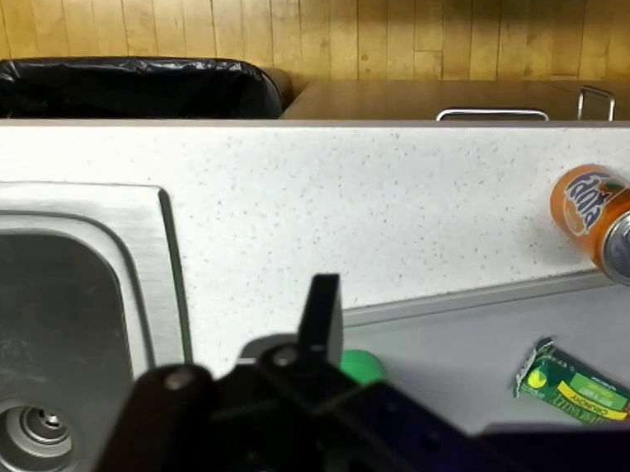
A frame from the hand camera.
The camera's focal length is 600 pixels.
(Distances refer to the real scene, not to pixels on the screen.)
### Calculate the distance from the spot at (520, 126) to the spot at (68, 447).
573 mm.

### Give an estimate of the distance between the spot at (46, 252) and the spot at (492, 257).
358 mm.

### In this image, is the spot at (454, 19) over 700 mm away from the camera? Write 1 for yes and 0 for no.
1

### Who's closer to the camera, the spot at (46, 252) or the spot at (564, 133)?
The spot at (564, 133).

